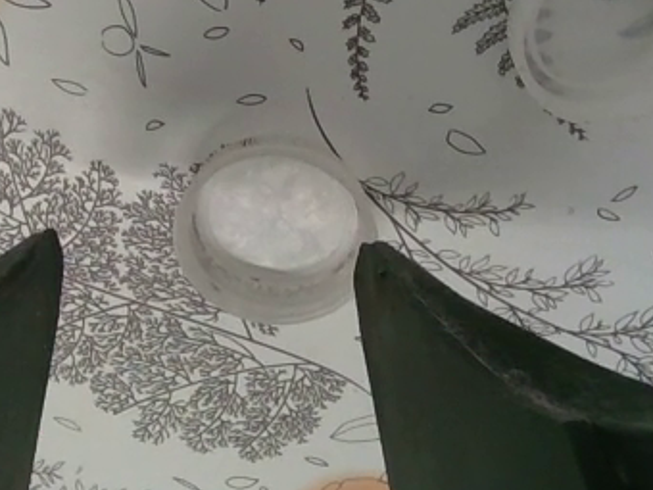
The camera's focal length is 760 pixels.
Between the surface at (630, 264) and the surface at (396, 52), the one that lies farther from the camera is the surface at (630, 264).
Measured in 3D, the distance from the surface at (630, 264) to the surface at (396, 52) is three inches.
In camera coordinates, the surface at (289, 22) has a depth of six inches.
